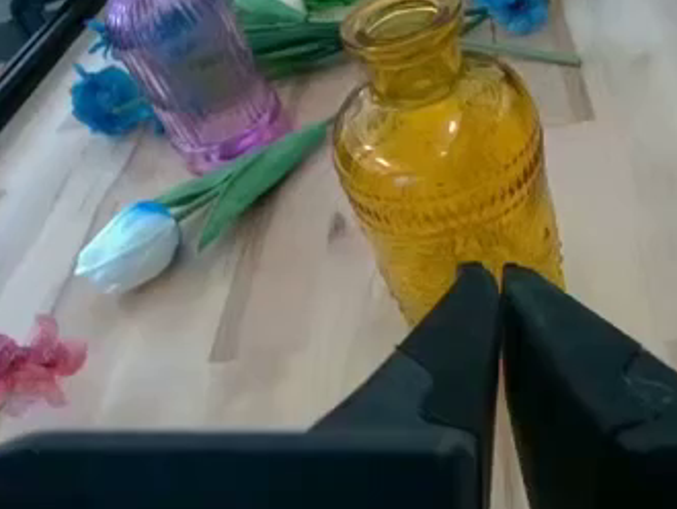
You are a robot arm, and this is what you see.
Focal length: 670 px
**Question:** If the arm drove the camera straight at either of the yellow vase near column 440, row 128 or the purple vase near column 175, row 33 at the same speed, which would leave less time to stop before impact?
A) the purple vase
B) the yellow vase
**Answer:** B

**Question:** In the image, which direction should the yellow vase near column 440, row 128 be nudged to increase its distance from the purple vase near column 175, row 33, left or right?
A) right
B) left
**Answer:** A

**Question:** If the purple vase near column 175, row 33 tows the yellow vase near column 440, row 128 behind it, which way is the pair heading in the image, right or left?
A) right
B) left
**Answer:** B

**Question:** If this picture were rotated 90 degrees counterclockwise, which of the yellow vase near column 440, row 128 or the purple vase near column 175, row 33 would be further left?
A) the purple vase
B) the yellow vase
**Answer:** A

